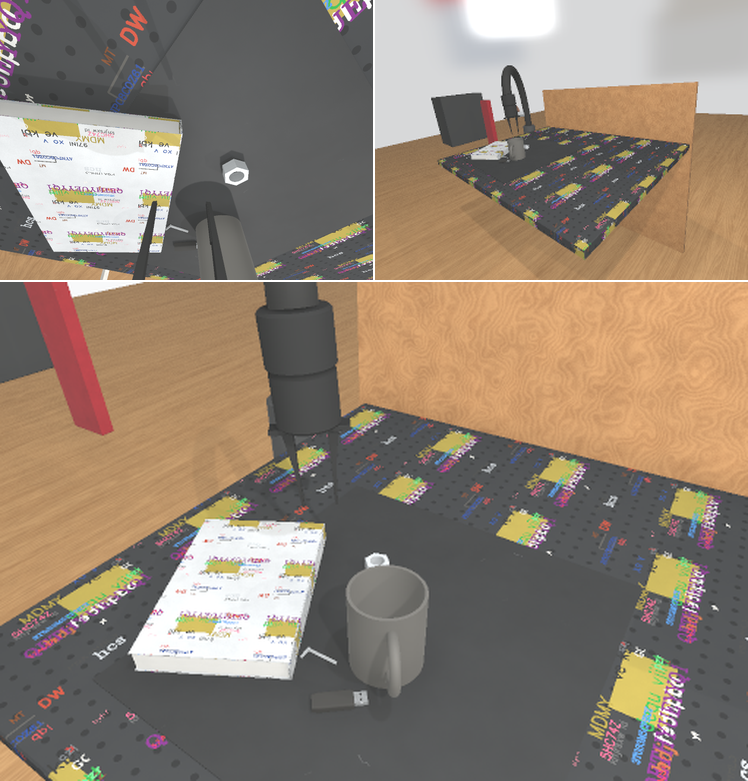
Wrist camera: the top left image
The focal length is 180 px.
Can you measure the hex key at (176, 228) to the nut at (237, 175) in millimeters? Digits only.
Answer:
137
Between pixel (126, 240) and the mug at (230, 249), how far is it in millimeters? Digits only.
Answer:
139
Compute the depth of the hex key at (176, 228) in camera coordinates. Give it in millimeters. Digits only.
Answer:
278
